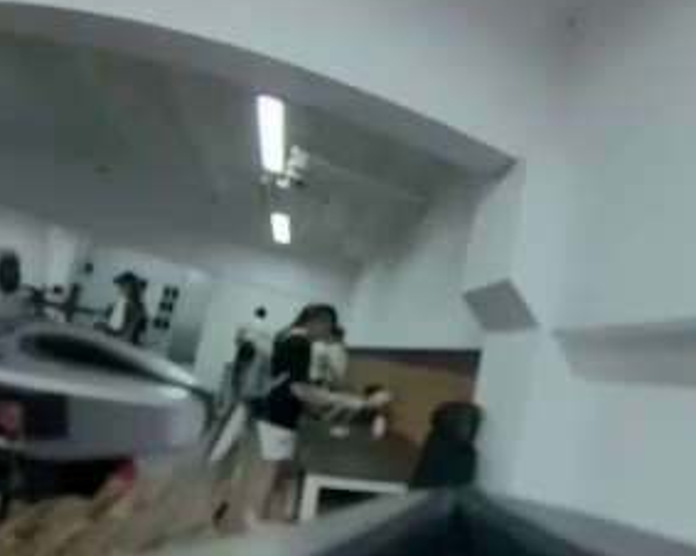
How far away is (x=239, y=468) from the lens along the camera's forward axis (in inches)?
122.58

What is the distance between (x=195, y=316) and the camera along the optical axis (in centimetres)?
679.2

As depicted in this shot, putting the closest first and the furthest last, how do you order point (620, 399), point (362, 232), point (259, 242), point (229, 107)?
point (620, 399)
point (229, 107)
point (362, 232)
point (259, 242)

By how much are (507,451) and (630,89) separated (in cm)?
132.0

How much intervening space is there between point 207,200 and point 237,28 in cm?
637.7

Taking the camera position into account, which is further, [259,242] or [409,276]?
[259,242]

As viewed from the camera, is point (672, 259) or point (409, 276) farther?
point (409, 276)

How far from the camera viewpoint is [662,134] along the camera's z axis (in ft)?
2.517

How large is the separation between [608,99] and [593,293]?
2.514 ft

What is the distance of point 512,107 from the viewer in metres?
1.347

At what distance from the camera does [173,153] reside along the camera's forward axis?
5.359 meters

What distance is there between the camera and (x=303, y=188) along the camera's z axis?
4.108 m

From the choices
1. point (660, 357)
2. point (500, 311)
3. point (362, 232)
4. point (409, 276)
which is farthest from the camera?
point (362, 232)

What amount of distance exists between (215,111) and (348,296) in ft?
13.443

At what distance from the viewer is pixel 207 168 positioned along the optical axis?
5.568m

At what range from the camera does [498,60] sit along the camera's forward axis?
1381 millimetres

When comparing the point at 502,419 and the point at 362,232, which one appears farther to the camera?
the point at 362,232

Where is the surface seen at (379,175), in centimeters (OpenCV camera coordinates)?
(31.5, -109.7, 396.9)

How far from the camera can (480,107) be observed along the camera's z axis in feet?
4.295

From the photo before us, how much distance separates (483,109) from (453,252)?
1.216m

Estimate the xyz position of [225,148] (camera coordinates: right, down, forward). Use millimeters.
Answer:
(-1597, -1625, 4777)

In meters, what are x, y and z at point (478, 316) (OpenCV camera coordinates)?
(0.527, 0.154, 1.444)

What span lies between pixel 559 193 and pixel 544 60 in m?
0.774
